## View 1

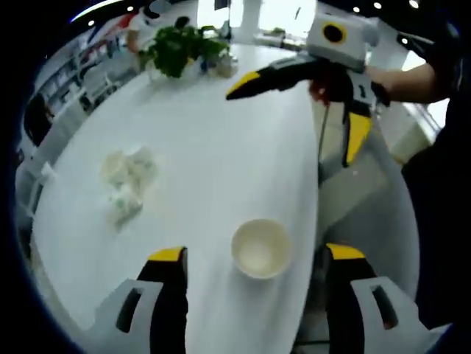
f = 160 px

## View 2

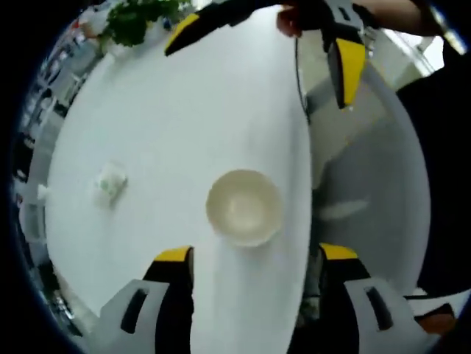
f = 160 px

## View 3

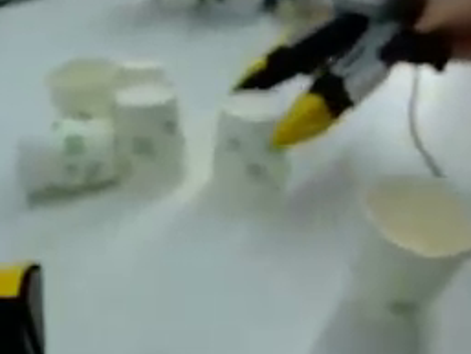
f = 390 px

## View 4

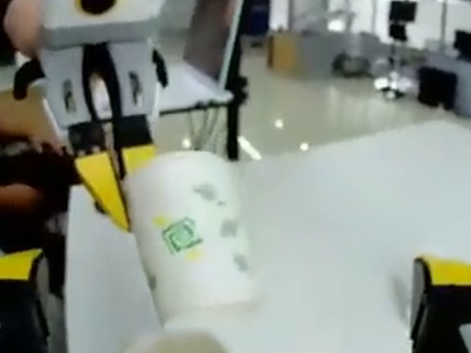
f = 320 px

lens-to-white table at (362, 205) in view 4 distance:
543 mm
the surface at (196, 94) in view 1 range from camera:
522 mm
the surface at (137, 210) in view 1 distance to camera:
266 mm
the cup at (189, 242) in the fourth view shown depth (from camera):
141 mm
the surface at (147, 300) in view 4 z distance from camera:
356 mm
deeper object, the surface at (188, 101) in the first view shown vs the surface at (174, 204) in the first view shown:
the surface at (188, 101) in the first view shown
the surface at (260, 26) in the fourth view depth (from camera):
5116 mm
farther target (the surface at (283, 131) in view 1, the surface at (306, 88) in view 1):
the surface at (306, 88) in view 1
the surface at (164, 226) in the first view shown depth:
260 mm
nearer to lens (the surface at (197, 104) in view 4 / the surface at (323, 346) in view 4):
the surface at (323, 346) in view 4
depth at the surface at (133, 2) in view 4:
168 mm
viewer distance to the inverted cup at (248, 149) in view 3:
299 mm
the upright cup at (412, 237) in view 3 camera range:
193 mm
